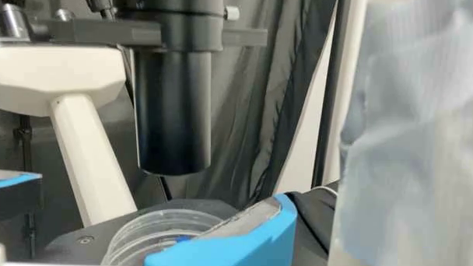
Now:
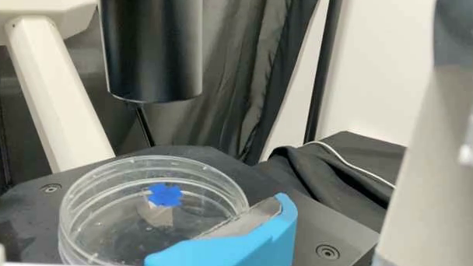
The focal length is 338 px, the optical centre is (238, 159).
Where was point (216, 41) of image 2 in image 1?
[227, 94]
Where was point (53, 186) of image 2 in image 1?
[86, 238]
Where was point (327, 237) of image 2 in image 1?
out of view
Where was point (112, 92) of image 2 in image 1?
[142, 168]
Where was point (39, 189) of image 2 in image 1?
[75, 240]
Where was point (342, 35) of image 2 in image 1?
[343, 88]
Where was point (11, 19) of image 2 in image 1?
[56, 97]
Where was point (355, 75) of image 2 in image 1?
hidden
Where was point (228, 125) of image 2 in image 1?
[238, 170]
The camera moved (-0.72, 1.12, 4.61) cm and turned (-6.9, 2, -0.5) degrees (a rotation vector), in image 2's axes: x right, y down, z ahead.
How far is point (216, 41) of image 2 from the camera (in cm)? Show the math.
In image 1: (227, 94)
Lens distortion: small
Corrected for the turn = (227, 94) rotated by (6.9, -2, 0.5) degrees = (215, 50)
Parallax in y = 50 - 41 = 9 px, too small to triangulate
Estimated depth ~ 99.4 cm
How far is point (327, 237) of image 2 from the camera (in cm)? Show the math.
In image 1: out of view, so can't triangulate
Estimated depth ~ 19.8 cm
